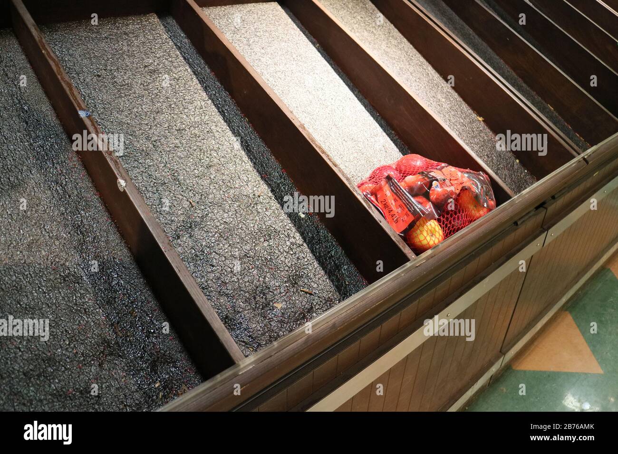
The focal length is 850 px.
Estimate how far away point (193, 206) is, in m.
1.634
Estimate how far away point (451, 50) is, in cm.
214.4
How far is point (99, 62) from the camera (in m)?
1.791
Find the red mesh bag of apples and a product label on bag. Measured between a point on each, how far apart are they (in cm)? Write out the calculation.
Red mesh bag of apples: pixel (428, 199), depth ≈ 170.3 cm
Product label on bag: pixel (395, 204), depth ≈ 169.1 cm
Offset across the image ≈ 6.8 cm
Depth offset = 170.3 - 169.1 = 1.2 cm
Distance = √(offset across the image² + depth offset²) = √(6.8² + 1.2²) = 6.9 cm
